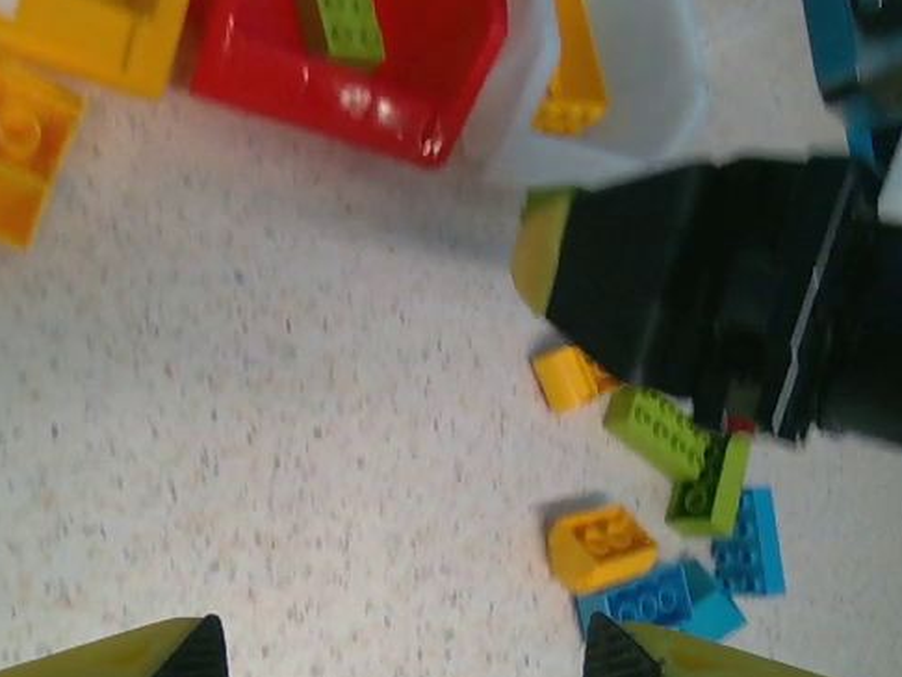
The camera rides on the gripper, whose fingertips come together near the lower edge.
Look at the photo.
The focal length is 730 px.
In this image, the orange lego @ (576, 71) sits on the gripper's right.
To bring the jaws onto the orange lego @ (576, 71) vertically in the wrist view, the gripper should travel 5.0 cm up.
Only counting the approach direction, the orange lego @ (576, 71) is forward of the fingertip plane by 38.5 cm.
